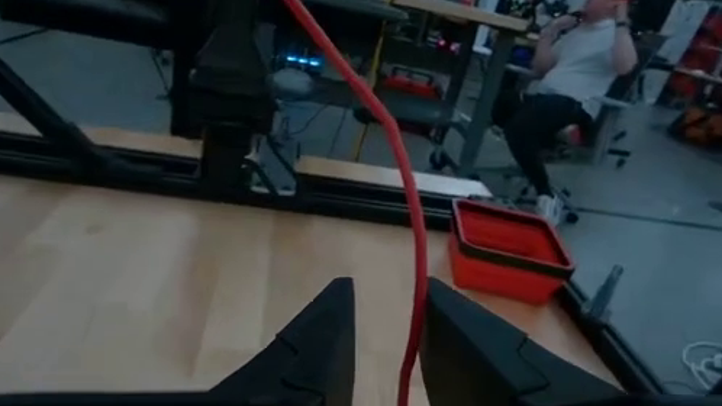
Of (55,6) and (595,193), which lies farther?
(595,193)

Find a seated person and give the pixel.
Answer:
[569,71]

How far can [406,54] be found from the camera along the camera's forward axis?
117.68 inches

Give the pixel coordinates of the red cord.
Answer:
(419,229)

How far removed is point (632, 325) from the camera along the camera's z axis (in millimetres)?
1890

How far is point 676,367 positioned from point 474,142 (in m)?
1.368

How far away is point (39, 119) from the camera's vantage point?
0.466 metres

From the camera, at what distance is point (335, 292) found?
89mm

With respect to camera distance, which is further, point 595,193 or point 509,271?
point 595,193

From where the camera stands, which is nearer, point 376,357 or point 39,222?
point 376,357

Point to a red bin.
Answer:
(509, 250)

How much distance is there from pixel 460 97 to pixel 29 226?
2934 mm

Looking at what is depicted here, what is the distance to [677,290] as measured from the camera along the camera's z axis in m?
2.216

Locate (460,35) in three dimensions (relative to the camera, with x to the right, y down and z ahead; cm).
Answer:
(57.8, -98.0, 280.5)

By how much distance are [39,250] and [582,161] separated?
12.427 feet

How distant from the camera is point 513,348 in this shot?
68mm

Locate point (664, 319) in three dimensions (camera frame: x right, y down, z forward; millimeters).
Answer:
(1256, 485, 1972)

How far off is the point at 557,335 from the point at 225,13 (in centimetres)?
43.6

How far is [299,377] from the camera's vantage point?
0.059 m

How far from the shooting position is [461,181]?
2.398 feet
